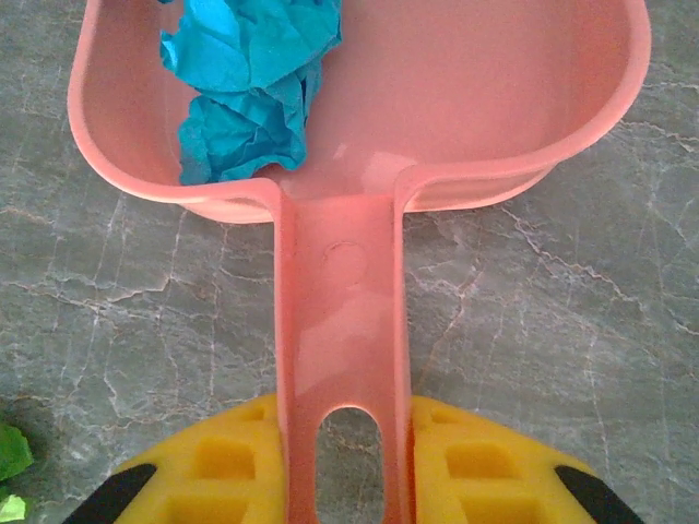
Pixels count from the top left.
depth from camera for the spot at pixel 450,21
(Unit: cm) Close to 12.8 centimeters.
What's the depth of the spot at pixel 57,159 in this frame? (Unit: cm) About 13.3 centimeters from the camera.
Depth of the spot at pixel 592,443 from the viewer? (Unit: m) Roughly 0.116 meters.
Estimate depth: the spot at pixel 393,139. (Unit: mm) 124 millimeters.
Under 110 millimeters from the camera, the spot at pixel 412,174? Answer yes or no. yes
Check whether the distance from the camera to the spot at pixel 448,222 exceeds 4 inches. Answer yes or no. yes
